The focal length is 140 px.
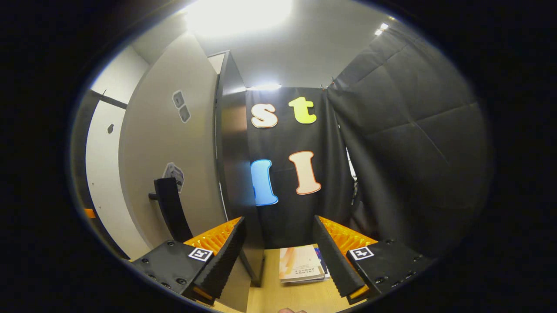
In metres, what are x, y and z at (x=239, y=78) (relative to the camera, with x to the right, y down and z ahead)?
(-0.174, -0.398, 0.488)

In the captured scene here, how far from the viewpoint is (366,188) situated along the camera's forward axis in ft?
2.370

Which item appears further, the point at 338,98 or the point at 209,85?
the point at 338,98

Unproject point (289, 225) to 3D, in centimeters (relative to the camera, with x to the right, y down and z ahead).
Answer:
(6.8, 51.0, 84.4)

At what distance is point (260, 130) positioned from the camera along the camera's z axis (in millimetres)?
926

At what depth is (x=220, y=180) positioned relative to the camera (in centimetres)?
29.8

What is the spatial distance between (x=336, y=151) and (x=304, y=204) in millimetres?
475

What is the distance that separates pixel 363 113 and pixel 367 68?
1.078 feet

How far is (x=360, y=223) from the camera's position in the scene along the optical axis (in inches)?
27.90

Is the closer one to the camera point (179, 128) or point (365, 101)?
point (179, 128)

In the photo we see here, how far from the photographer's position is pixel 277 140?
952 millimetres

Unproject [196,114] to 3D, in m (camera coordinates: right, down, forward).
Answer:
(-0.170, -0.107, 0.234)

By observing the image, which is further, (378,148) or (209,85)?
(378,148)

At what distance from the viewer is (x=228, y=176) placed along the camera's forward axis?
32.2 cm

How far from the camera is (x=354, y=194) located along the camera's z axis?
860 millimetres

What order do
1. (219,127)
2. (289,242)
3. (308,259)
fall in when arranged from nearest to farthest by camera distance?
(219,127)
(308,259)
(289,242)

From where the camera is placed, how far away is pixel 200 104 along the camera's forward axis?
0.250 meters

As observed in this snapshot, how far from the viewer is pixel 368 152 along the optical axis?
2.328 ft

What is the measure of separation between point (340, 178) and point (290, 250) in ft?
2.059

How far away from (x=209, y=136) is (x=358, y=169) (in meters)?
0.877

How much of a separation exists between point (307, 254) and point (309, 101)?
1195mm

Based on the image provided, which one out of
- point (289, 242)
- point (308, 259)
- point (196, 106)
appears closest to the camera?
point (196, 106)

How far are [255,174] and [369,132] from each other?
729 millimetres
